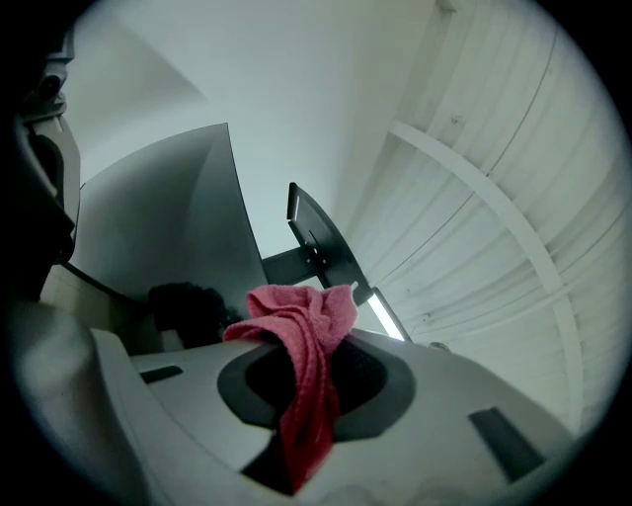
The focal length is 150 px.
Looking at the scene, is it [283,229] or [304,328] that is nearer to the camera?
[304,328]

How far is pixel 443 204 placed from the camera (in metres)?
0.843

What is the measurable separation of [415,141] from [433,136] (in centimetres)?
14.6

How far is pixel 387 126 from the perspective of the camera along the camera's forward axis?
81.5 cm

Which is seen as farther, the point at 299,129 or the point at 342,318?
the point at 299,129

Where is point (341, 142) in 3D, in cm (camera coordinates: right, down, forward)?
(14.8, -69.3, 82.5)

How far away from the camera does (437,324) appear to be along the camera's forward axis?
106.7 cm

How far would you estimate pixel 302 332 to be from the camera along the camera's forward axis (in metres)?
0.082

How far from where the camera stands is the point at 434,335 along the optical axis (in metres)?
1.105

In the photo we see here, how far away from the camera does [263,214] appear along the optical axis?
105.0 centimetres

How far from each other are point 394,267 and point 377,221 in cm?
50.3

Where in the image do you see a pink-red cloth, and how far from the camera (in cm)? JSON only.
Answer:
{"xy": [299, 326], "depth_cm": 8.4}

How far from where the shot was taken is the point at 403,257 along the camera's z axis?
51.28 inches

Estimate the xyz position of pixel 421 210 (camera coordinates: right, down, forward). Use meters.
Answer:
(0.816, -0.325, 1.021)

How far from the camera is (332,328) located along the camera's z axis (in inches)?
3.40

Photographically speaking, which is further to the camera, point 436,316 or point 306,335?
point 436,316

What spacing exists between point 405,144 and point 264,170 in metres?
1.078

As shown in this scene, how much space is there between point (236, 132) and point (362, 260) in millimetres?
1791
